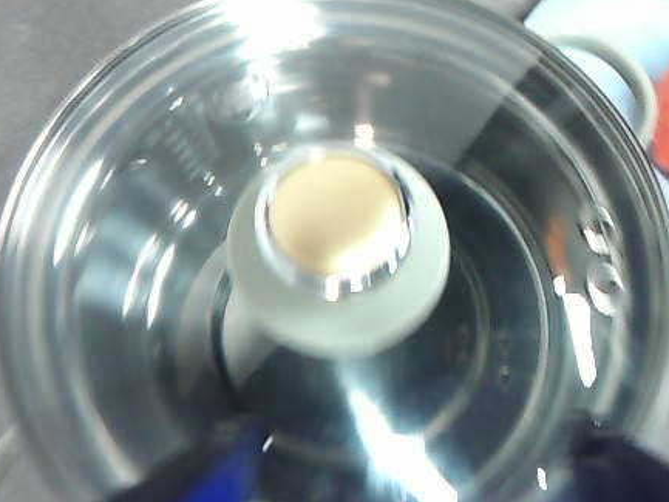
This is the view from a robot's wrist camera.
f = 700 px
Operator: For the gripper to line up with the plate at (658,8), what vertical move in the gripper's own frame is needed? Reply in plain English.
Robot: I'd say 86 millimeters up.
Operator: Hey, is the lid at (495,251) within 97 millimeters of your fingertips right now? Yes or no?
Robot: no
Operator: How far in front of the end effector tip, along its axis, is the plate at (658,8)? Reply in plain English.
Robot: Roughly 371 millimeters ahead of the tips.
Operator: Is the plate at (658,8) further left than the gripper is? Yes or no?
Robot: no
